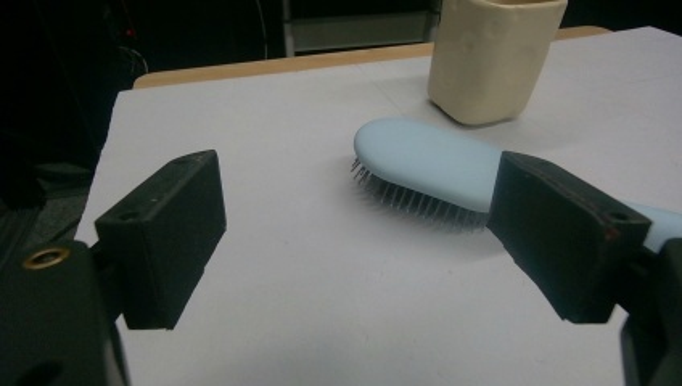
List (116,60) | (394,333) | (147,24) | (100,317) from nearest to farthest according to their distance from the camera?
1. (100,317)
2. (394,333)
3. (116,60)
4. (147,24)

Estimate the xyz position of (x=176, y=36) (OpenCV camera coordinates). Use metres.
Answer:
(-0.727, -0.693, 1.527)

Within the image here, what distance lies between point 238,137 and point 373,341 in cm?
21.9

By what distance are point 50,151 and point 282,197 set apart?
1.268 m

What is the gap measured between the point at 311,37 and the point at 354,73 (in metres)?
1.353

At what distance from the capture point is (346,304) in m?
0.194

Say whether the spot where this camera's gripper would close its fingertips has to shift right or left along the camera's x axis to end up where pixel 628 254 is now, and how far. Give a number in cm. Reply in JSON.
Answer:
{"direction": "right", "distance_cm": 5.3}

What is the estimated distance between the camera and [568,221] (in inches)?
3.05

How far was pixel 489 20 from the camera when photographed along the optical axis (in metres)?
0.271

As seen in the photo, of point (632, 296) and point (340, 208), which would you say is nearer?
point (632, 296)

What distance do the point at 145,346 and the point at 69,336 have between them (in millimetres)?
151

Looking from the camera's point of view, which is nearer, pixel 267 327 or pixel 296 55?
pixel 267 327

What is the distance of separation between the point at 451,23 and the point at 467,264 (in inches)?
8.42

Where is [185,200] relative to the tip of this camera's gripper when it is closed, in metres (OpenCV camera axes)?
(-0.041, 0.006, -0.027)

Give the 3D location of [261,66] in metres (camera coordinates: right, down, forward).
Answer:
(-0.112, -0.177, 0.487)

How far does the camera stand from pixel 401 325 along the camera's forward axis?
0.185 meters

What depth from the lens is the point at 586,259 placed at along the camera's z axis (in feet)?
0.239

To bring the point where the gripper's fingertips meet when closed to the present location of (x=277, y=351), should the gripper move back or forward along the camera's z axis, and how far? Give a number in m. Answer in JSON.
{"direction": "forward", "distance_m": 0.067}

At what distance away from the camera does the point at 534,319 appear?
0.189 meters

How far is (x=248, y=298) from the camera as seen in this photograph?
0.196m

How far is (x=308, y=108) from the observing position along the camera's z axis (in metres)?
0.362

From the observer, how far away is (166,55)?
5.177 feet

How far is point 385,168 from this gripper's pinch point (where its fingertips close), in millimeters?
117

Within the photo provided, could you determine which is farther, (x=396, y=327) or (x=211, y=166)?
(x=396, y=327)

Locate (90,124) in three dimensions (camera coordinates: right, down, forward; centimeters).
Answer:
(-81.6, -22.4, 112.8)

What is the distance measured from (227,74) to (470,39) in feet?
1.036

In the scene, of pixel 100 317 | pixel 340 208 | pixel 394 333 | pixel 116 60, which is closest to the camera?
pixel 100 317
